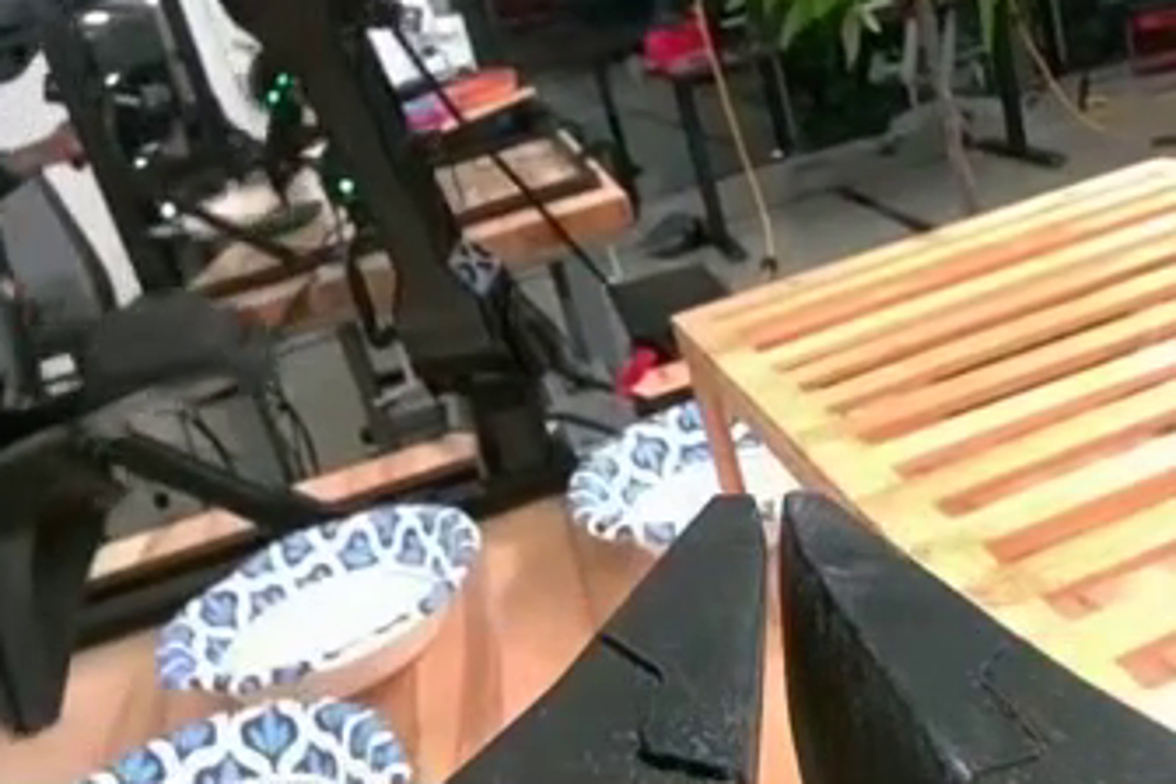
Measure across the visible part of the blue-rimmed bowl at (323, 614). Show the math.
True size ≈ 17.5 cm
Edges: (160, 668), (475, 563)
Apparent size = √((475 - 160)² + (668 - 563)²) = 332 px
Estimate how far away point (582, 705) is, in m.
0.067
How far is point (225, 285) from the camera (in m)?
1.899
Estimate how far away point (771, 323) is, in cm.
44.9
